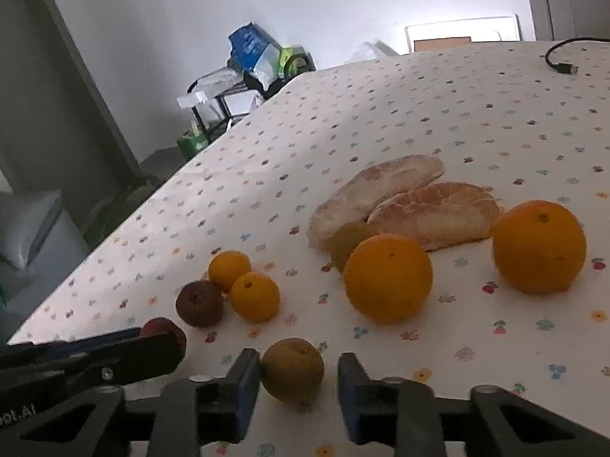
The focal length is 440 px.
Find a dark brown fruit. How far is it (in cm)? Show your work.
Position in the image: (199, 303)
Opposite edges: (198, 328), (202, 279)
Size in pixels = sqrt((202 - 198)**2 + (328 - 279)**2) = 49 px
True size ~ 2.6 cm
Depth = focal length * true size / size in pixels = 440 * 2.6 / 49 = 23.3 cm
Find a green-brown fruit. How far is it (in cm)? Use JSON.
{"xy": [291, 367], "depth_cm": 14.4}
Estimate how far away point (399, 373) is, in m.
0.17
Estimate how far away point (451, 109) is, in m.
0.33
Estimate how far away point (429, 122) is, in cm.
32.7
